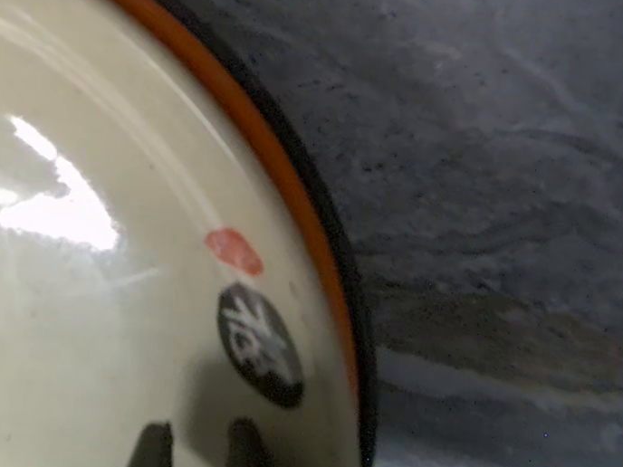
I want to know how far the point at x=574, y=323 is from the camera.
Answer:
11.7 cm.
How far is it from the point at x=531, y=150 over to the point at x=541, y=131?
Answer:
Roughly 0.3 cm.
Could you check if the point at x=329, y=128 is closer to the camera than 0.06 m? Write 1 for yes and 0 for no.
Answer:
0
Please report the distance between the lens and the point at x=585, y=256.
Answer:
Looks like 11.2 cm.
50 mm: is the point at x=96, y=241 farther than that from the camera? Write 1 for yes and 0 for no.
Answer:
1
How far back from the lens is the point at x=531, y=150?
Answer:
Somewhere near 10.7 cm.
